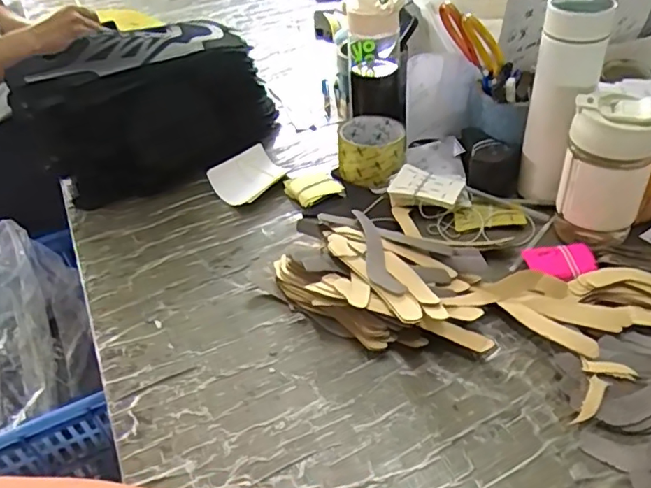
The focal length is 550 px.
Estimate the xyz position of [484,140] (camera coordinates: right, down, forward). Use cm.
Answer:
(19.3, -12.6, 65.6)

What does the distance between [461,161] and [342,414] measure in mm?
375

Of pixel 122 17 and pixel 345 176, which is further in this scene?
pixel 122 17

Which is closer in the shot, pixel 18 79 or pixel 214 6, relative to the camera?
pixel 18 79

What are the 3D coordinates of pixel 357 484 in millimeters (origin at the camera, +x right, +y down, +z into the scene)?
(24, 180, 411)

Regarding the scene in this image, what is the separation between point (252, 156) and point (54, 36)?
528mm

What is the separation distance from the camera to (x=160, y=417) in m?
0.469

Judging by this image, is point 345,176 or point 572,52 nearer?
point 572,52

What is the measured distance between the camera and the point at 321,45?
1072 millimetres

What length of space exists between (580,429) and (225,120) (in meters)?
0.601

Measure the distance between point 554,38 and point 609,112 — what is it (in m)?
0.093

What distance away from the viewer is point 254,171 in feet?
2.427

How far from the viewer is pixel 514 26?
0.658 m

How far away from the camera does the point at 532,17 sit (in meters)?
0.656

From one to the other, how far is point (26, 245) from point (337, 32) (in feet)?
2.068

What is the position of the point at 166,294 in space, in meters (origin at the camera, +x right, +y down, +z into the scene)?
(-0.168, 0.053, 0.581)

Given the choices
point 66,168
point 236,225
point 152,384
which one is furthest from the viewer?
point 66,168

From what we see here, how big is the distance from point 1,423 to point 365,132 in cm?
63.2

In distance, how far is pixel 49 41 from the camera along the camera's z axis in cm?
100.1

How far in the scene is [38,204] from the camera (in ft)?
3.393

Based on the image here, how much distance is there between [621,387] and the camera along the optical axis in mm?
436

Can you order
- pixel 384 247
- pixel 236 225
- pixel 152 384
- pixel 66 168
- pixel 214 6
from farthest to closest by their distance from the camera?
pixel 214 6, pixel 66 168, pixel 236 225, pixel 384 247, pixel 152 384

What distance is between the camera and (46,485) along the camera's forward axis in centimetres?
34.3
